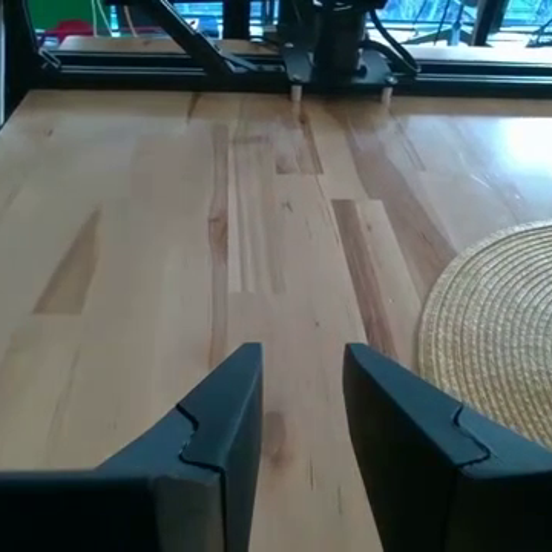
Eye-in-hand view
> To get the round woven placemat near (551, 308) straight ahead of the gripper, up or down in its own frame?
Down
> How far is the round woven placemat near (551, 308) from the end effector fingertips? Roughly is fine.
About 12 inches
